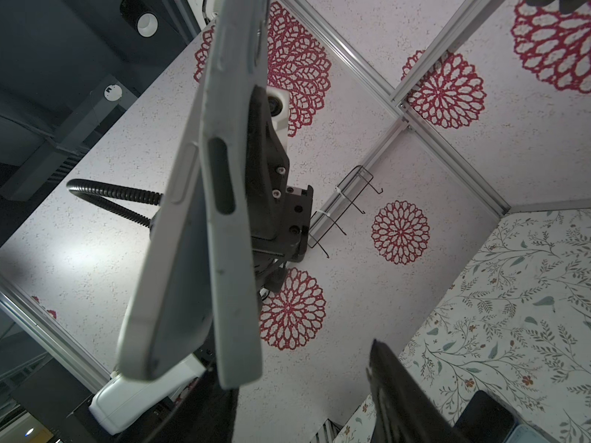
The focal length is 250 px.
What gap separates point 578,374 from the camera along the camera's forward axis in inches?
12.33

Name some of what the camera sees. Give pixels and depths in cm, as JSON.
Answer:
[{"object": "phone", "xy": [484, 418], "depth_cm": 36.3}]

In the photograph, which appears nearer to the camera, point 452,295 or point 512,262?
point 512,262

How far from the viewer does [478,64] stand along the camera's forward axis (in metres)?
0.45

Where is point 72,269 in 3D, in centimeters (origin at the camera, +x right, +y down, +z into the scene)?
(-57.9, 11.7, 67.9)

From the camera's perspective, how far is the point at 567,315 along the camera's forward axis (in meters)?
0.37

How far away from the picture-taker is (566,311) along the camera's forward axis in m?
0.37

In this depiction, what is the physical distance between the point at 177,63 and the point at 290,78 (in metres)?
0.31

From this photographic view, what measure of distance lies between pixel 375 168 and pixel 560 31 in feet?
1.33

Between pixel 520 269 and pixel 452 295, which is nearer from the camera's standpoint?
pixel 520 269

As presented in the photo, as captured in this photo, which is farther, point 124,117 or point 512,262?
point 124,117

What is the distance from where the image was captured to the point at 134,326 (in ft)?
0.19

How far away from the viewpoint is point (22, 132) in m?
2.02

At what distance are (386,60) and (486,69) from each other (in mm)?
235

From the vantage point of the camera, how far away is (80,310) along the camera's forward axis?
67.7 centimetres

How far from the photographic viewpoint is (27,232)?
2.236 feet

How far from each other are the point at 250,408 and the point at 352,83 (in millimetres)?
882

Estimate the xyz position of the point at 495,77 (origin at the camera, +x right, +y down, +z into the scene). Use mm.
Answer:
(384, -258, 448)
